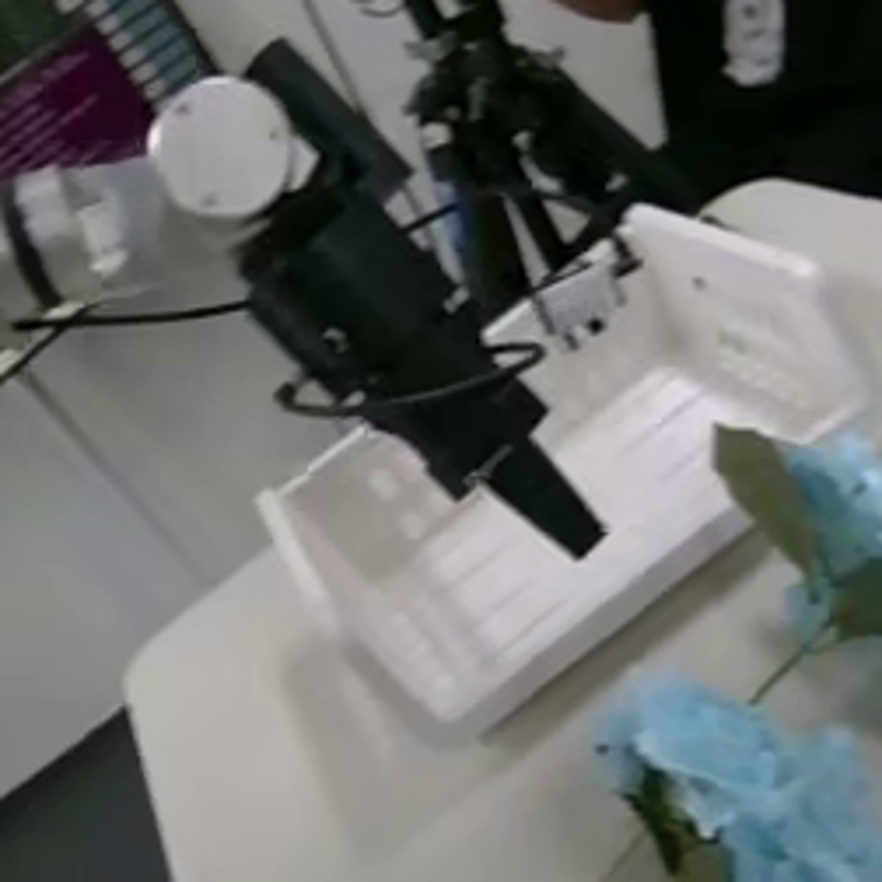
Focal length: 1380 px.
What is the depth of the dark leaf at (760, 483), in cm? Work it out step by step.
Physical size ~ 8.7 cm
Opposite edges: (727, 427), (810, 565)
Size in the image = sqrt((810 - 727)**2 + (565 - 427)**2) = 161 px
Distance from the camera = focal length * physical size / size in the image = 1380 * 8.7 / 161 = 74.6 cm
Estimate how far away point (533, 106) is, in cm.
123.5
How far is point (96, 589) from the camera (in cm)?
260.0
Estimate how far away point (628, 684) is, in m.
0.809
